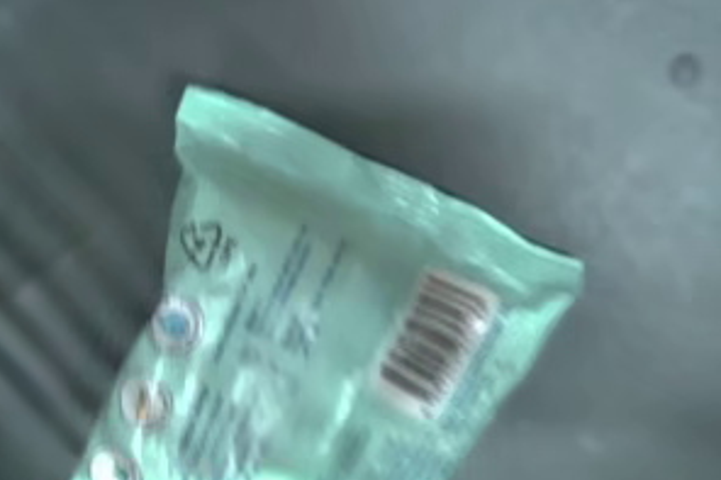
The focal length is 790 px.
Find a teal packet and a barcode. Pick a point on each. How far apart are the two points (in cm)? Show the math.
Teal packet: pixel (334, 354), depth ≈ 16.0 cm
Barcode: pixel (454, 310), depth ≈ 15.9 cm
Difference in the image plane ≈ 2.6 cm
Depth difference = 16.0 − 15.9 = 0.1 cm
Straight-line distance = √(difference in the image plane² + depth difference²) = √(2.6² + 0.1²) = 2.6 cm
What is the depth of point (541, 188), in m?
0.17
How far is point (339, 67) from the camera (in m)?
0.17
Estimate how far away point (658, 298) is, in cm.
17.4
